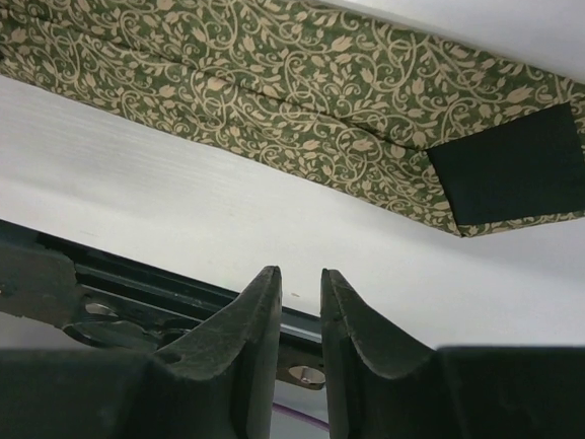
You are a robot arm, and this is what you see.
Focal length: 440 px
estimated depth of point [252, 102] = 17 cm
depth to point [15, 54] = 18 cm
estimated 3D distance, point [252, 102] to point [413, 70] = 6 cm
depth reading for point [570, 303] = 21 cm
far object point [25, 306] vs point [256, 208] = point [25, 306]
point [151, 425] observed depth = 4 cm
